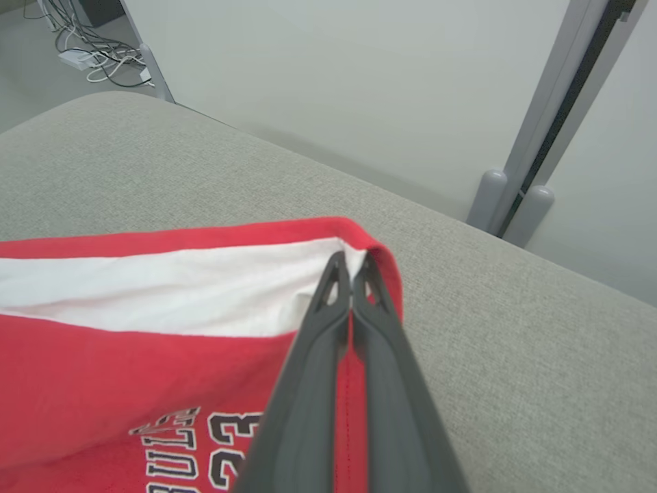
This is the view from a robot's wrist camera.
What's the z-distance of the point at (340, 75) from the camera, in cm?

57.0 cm.

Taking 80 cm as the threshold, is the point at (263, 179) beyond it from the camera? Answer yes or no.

No.

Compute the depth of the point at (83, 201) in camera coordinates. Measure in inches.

13.2 in.

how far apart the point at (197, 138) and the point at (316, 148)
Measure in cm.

37.4 cm.

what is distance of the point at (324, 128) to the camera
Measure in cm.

68.6 cm.

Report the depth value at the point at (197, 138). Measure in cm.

41.0 cm.

